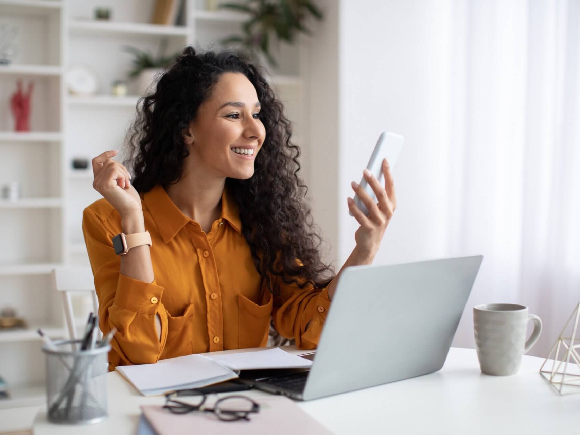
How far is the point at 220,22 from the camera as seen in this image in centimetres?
360

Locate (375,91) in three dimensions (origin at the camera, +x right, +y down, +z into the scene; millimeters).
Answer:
(424, -624, 3216)

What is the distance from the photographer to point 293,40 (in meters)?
3.43

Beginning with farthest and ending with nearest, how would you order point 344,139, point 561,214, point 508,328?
1. point 344,139
2. point 561,214
3. point 508,328

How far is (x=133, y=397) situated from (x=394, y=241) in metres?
2.36

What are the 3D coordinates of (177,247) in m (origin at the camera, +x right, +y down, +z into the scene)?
(-0.27, 0.07, 1.56)

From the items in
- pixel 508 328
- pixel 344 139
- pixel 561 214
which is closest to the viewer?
pixel 508 328

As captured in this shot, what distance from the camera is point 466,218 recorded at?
9.68ft

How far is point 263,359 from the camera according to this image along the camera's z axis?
3.86ft

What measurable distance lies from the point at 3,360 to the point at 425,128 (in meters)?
2.44

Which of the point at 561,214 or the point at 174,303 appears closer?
the point at 174,303

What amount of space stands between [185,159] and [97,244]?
35 cm

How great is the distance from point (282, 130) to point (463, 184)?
1384 mm

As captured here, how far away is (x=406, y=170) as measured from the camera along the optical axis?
10.5ft

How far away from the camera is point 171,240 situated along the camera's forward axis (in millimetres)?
1561

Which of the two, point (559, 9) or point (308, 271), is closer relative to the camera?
point (308, 271)

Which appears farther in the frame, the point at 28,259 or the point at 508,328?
the point at 28,259

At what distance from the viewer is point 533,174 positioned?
2618 mm

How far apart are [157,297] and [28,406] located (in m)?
2.12

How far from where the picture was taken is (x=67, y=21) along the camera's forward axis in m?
3.15

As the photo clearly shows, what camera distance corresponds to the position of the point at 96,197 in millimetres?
3485

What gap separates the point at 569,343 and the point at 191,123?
105cm

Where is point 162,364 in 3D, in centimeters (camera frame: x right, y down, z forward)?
(-23, 27, 119)
